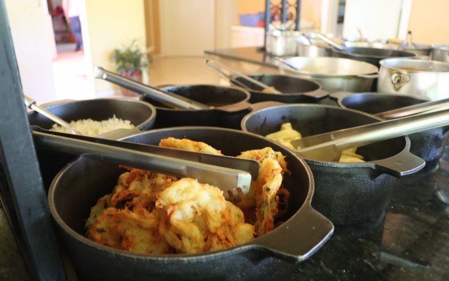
<question>Is the metal serving tong seen at 157,159 farther from the camera than the large cooking pot seen at 342,178, or is it the other way around?</question>
<answer>large cooking pot</answer>
<question>How far away from the viewer does the pot rim seen at 200,254 sit in cm? Roughly is fine. Digits only.</question>
<answer>49</answer>
